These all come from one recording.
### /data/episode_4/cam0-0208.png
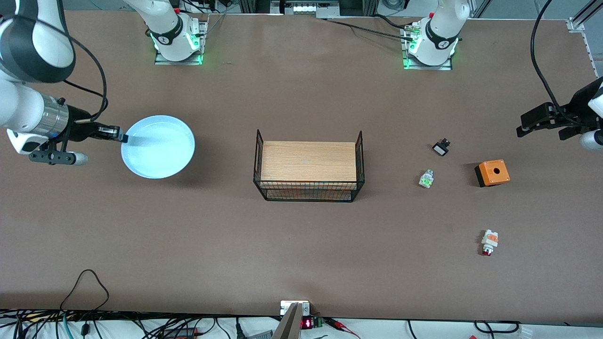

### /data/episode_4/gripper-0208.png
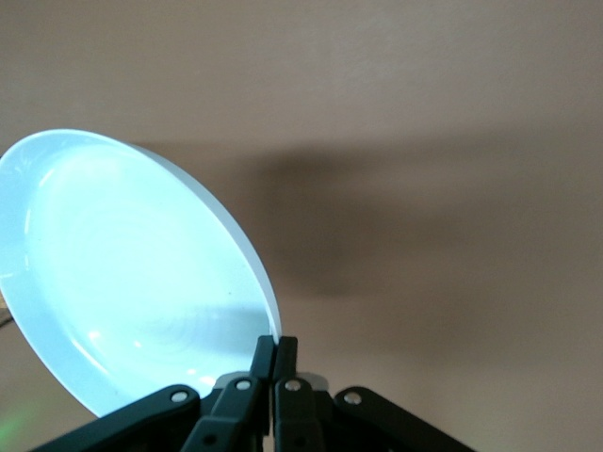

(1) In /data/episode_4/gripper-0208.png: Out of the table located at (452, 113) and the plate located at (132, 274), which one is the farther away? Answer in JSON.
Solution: {"estimate": "table"}
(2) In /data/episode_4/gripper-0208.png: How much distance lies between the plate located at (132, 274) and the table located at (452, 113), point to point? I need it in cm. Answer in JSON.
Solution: {"estimate_cm": 35.2}
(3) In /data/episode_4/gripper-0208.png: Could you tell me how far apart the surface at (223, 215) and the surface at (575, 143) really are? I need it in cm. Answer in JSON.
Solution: {"estimate_cm": 39.5}
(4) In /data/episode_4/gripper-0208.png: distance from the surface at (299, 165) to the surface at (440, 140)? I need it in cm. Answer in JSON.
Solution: {"estimate_cm": 16.2}
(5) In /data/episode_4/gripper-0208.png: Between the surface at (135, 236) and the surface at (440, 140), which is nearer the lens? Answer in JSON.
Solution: {"estimate": "surface at (135, 236)"}
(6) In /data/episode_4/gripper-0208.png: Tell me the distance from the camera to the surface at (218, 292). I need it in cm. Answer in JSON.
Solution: {"estimate_cm": 15.7}
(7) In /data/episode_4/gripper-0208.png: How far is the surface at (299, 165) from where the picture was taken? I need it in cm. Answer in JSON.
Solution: {"estimate_cm": 43.8}
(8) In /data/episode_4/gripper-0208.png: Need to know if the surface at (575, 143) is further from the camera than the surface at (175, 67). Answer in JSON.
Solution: {"estimate": false}
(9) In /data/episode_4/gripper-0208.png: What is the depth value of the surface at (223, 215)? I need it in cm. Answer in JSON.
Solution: {"estimate_cm": 13.9}
